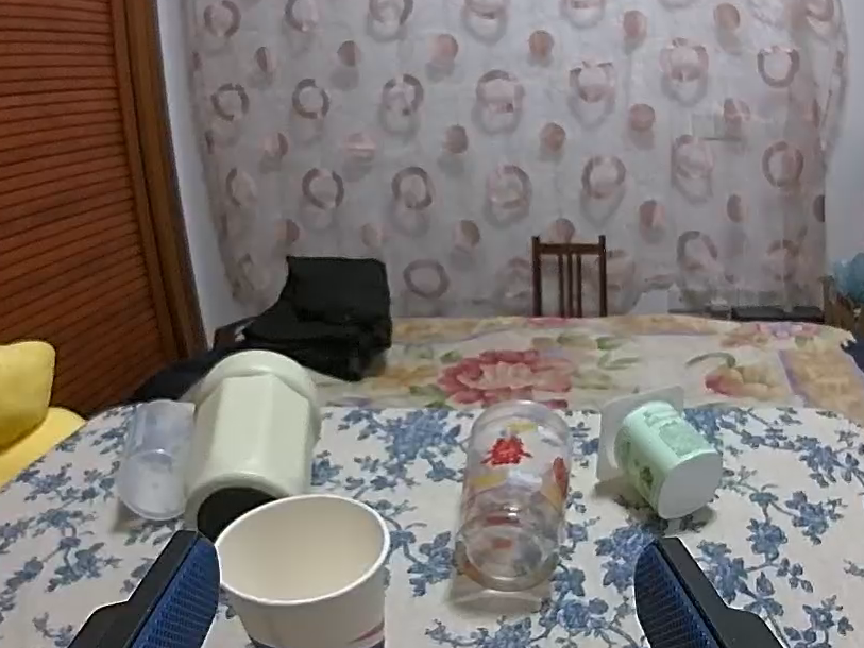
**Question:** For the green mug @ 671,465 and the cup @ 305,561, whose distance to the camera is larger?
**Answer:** The green mug is the more distant one.

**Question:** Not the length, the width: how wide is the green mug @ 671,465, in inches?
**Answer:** Best guess: 2in.

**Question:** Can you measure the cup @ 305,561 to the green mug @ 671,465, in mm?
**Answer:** I get 202mm.

